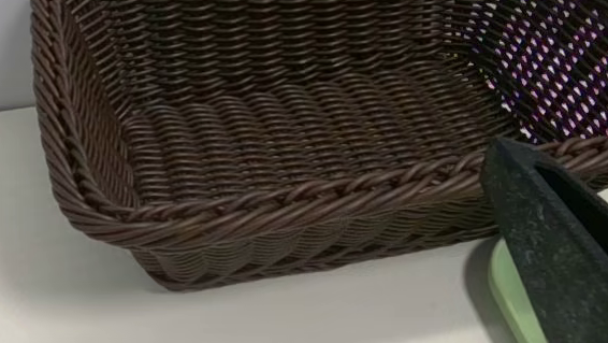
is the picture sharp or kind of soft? a bit soft and grainy
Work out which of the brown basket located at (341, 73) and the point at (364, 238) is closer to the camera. the point at (364, 238)
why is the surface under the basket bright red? it isn't red, the surface is a pale off-white.
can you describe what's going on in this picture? a dark brown woven basket sits on a pale surface, and no objects can be seen inside the part in view. a black gripper finger with a light green part under it comes in at the lower right. something purple and pink shows through the weave at the upper right.
